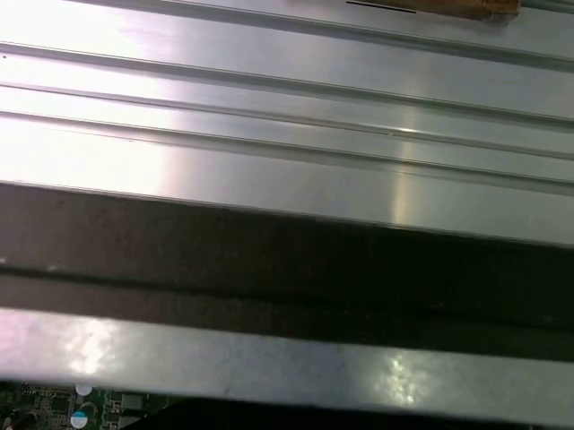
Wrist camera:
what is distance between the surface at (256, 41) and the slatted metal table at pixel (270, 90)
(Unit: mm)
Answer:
30 mm.
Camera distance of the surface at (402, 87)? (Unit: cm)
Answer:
21.9 cm.
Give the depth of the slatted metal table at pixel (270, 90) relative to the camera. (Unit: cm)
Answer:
21.7 cm.
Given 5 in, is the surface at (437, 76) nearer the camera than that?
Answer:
Nope.
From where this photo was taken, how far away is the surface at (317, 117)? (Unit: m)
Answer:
0.216 m.
